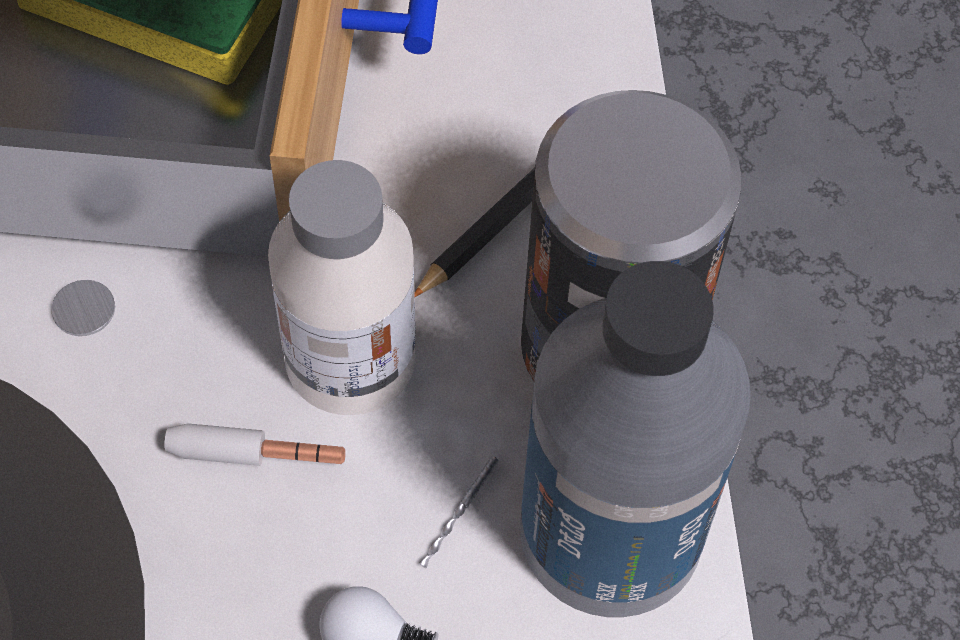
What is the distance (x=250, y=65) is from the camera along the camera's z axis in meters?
0.726

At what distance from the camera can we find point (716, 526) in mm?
644

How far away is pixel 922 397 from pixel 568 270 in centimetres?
90.8

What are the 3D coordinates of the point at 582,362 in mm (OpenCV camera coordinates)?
(30, 12, 525)

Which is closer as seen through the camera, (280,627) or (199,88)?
(280,627)

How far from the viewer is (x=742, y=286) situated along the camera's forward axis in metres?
1.472

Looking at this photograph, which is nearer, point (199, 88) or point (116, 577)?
point (116, 577)

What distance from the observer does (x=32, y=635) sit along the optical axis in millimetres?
613

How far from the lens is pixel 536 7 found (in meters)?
0.757

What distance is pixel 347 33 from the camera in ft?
2.345

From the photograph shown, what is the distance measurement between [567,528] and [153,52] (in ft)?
0.908

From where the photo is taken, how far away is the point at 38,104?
715 millimetres

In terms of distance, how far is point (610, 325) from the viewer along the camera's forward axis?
0.499 m

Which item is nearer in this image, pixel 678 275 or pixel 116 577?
pixel 678 275

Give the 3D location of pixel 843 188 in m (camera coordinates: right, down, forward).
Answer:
(0.307, -0.111, 1.520)

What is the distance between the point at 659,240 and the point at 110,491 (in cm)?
21.4

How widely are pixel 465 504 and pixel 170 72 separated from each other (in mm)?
219

